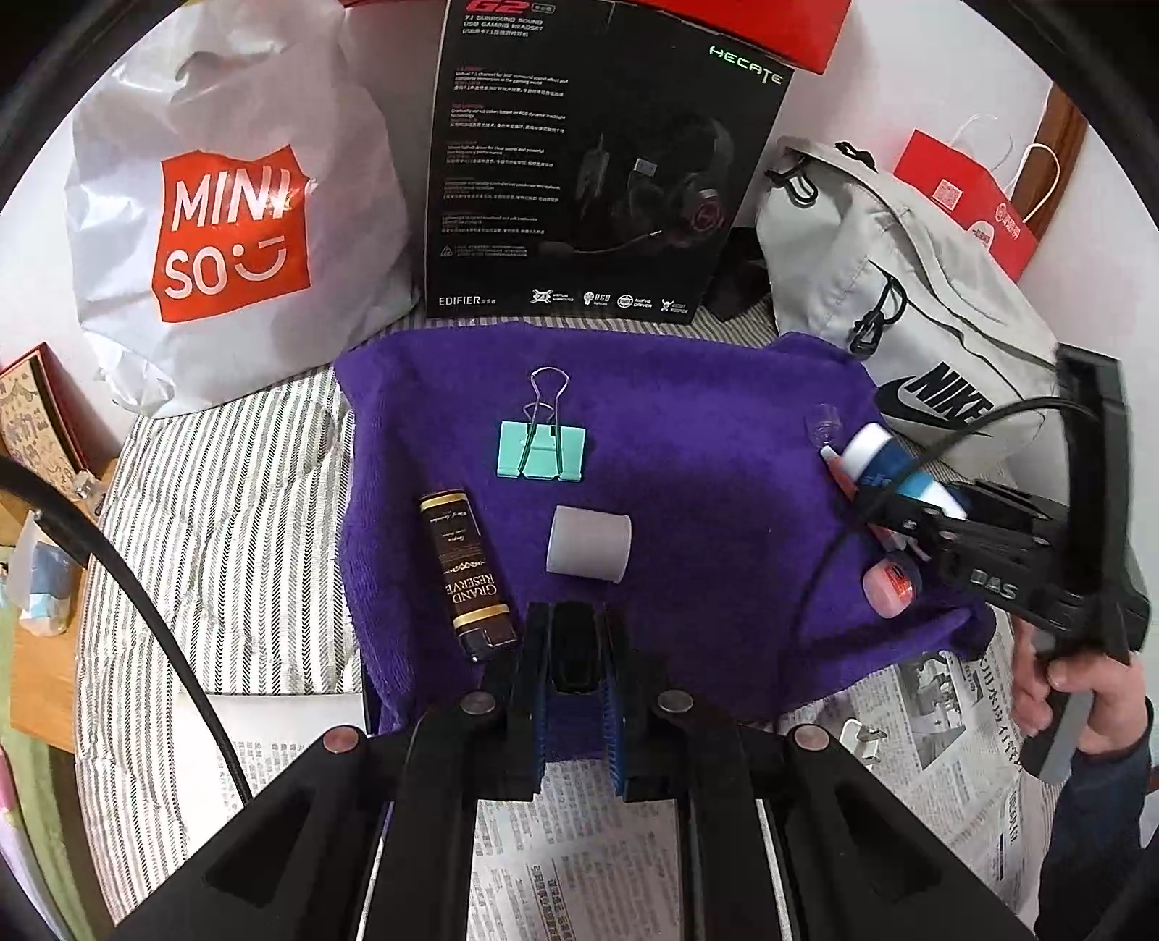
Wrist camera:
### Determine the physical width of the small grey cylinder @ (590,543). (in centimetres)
3.3 centimetres

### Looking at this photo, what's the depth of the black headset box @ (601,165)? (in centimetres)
20.9 centimetres

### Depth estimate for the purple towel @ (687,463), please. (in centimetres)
24.2 centimetres

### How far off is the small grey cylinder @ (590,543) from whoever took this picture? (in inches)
6.9 inches

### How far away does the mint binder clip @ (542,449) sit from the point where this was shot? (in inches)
8.4 inches

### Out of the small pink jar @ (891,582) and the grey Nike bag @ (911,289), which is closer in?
the small pink jar

